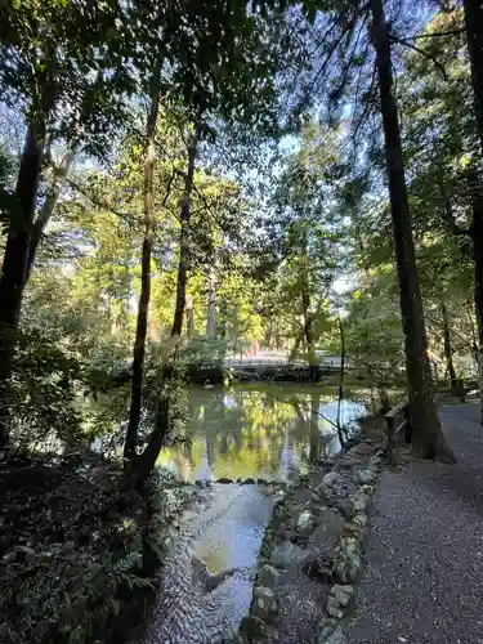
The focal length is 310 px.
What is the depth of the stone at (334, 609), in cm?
170.7
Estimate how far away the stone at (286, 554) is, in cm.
251.6
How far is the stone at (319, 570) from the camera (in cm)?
215.6
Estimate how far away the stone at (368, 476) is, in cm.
358.2
